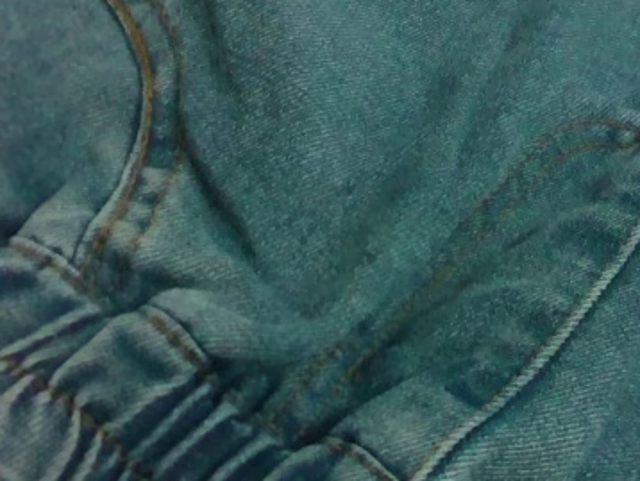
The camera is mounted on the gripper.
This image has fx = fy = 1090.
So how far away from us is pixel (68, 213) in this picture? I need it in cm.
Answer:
21.9 cm
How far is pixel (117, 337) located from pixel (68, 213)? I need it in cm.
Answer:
3.1 cm
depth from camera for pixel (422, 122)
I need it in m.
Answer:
0.263 m
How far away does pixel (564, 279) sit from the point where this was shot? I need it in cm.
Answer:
25.5 cm
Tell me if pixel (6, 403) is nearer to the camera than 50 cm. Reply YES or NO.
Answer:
YES
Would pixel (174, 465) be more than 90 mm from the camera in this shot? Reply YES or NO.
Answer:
YES
